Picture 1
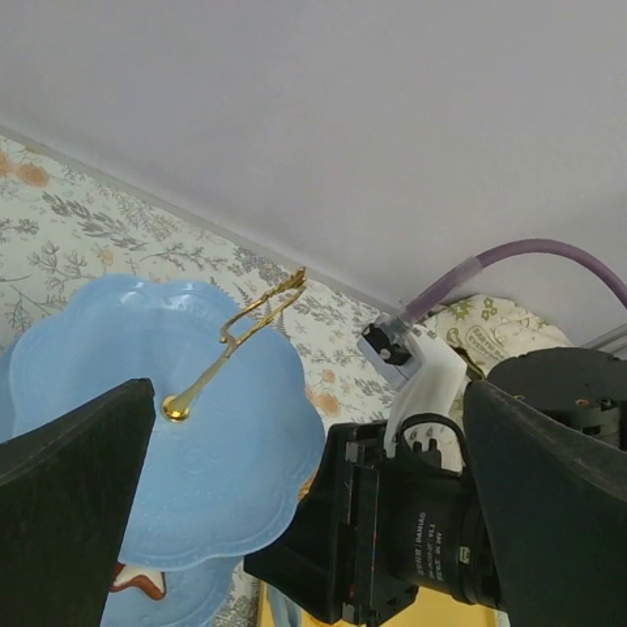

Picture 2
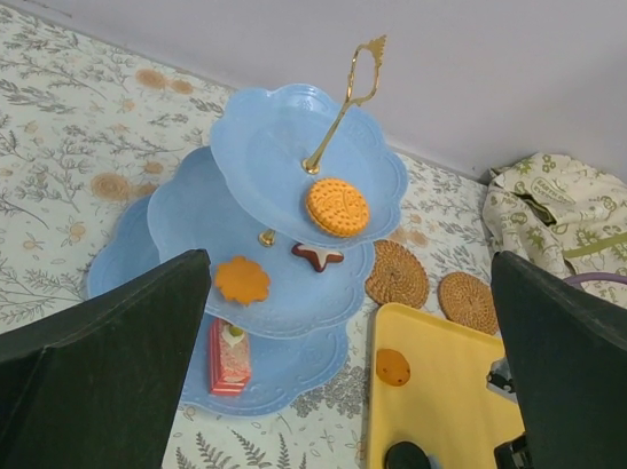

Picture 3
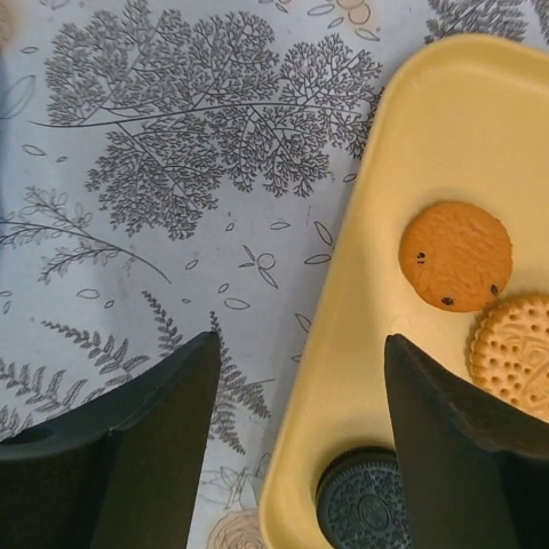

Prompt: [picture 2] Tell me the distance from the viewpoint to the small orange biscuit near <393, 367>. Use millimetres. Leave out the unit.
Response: 533

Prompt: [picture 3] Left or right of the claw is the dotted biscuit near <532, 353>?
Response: right

